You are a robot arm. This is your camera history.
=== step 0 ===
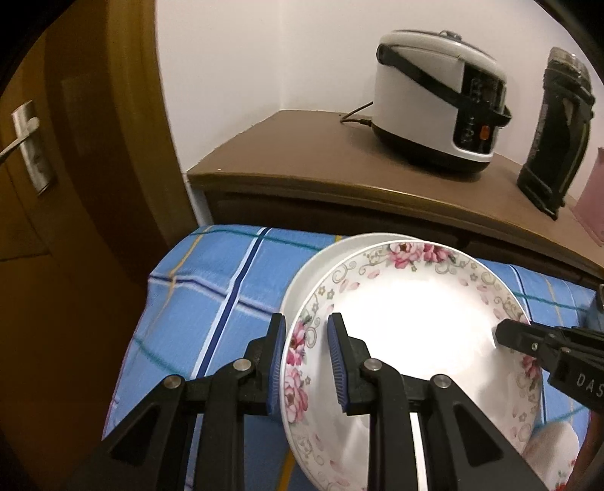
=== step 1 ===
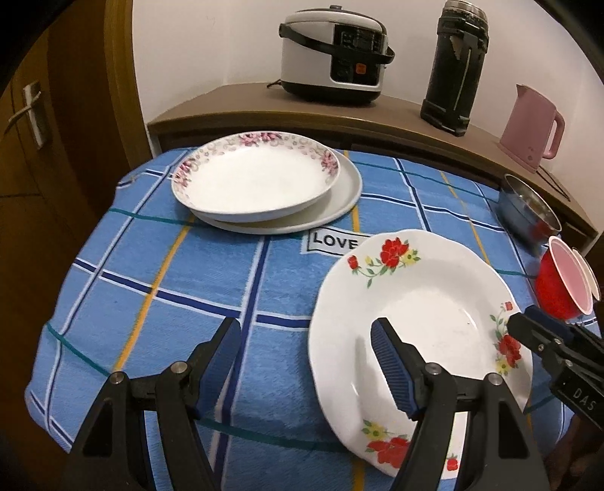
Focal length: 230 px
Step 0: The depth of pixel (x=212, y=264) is 210 mm.
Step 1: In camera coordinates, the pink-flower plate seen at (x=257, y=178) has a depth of 246 mm.
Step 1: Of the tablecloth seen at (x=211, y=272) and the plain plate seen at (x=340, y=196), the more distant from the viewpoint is the plain plate.
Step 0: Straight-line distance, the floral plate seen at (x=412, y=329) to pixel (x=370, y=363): 76 mm.
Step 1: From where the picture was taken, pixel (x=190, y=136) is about 345 mm away.
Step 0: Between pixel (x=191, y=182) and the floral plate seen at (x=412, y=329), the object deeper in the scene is pixel (x=191, y=182).
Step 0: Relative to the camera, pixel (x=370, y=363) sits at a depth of 77 mm.
